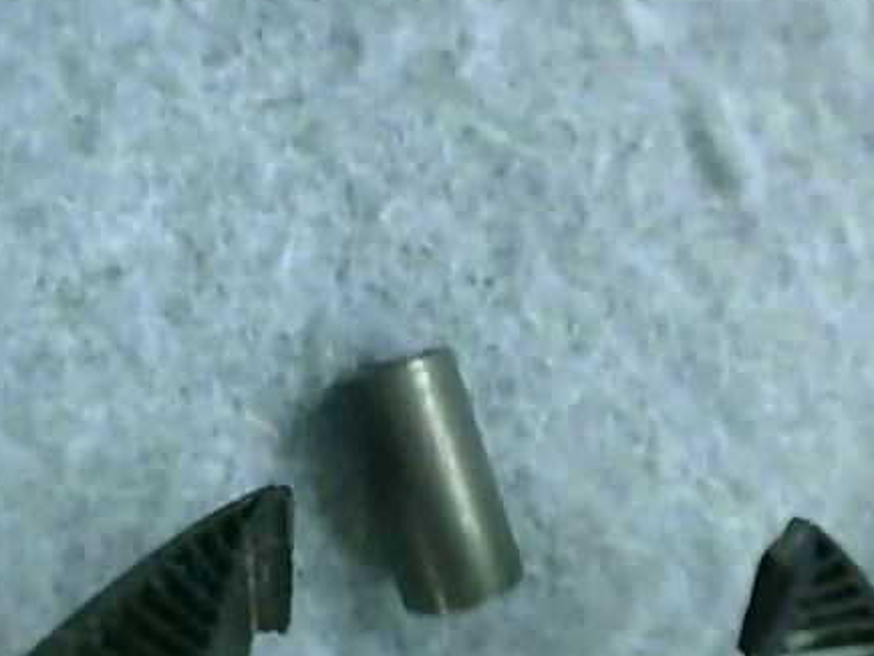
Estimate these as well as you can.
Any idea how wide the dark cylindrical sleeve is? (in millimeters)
I'd say 16 mm.
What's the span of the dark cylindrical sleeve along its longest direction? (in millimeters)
I'd put the dark cylindrical sleeve at 34 mm.
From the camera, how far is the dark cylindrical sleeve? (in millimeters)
It's about 120 mm away.
